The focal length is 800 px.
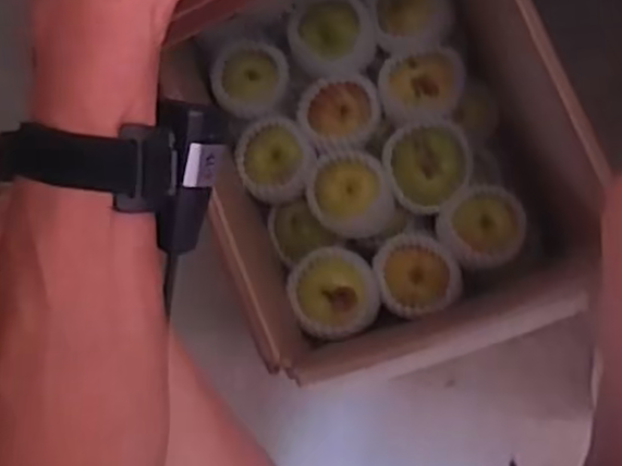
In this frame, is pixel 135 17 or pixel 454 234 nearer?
pixel 135 17

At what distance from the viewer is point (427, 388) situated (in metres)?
0.82

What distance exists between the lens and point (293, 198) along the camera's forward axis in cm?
75.6

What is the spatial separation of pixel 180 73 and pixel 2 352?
348mm

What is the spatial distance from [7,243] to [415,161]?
17.89 inches

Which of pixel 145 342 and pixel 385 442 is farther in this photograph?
pixel 385 442

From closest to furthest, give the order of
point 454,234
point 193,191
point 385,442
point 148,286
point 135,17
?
point 135,17 < point 148,286 < point 193,191 < point 454,234 < point 385,442

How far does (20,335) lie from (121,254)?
0.05m

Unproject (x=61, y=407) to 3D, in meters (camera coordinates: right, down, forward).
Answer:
(-0.096, 0.067, 0.306)

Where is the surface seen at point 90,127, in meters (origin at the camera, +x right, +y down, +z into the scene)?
(-0.084, -0.040, 0.297)

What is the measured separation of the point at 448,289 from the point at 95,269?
0.47 meters

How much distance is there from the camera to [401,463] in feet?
2.74

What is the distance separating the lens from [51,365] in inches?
12.02

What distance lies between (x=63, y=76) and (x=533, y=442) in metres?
0.68

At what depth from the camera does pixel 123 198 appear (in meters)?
0.31

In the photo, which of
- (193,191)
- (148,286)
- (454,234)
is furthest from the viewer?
(454,234)

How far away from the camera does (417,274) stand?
72.5cm

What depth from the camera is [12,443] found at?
0.30m

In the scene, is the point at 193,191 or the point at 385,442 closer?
the point at 193,191

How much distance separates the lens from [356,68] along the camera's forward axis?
0.74 m

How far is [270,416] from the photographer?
79.4 cm

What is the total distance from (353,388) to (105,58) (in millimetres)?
570

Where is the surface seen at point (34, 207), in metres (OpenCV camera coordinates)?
(-0.108, -0.010, 0.306)
